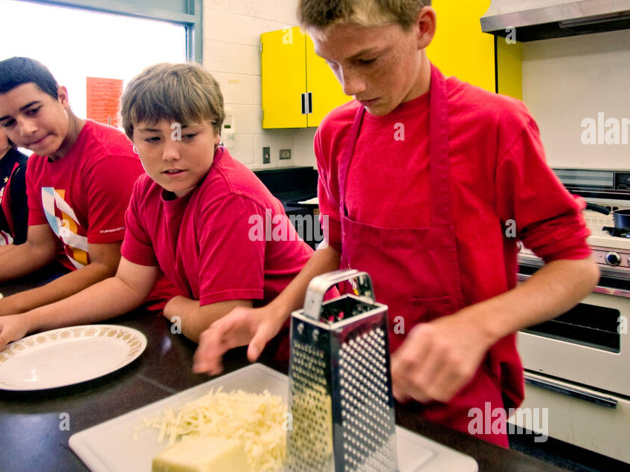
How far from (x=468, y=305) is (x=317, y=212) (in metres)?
2.46

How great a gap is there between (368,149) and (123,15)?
9.07 feet

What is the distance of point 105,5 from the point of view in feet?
10.2

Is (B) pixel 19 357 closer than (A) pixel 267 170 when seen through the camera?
Yes

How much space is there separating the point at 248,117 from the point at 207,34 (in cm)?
64

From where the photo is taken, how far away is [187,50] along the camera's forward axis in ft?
11.9

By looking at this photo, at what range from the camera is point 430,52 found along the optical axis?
9.57 ft

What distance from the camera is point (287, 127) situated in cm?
391

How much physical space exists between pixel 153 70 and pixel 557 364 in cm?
194

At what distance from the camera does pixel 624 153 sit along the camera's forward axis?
2.65 metres

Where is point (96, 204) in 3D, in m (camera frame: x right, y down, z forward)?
(-0.66, -0.09, 1.56)

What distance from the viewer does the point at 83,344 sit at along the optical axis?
1123mm

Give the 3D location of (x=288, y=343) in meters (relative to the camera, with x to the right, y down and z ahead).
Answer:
(-0.07, 0.27, 1.29)

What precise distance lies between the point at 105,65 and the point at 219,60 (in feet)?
2.67

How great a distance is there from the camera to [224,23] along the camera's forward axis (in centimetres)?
371

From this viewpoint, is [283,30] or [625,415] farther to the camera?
[283,30]

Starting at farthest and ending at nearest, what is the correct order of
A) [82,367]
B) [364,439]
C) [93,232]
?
[93,232] → [82,367] → [364,439]

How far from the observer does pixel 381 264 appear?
106 centimetres

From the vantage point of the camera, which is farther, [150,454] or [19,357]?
[19,357]

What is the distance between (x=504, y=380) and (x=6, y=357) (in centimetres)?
101

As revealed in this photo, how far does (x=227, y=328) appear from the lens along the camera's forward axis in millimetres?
849

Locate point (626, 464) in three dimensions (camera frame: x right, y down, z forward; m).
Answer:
(1.23, 0.91, 2.09)

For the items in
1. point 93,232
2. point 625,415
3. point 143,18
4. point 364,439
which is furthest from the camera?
point 143,18
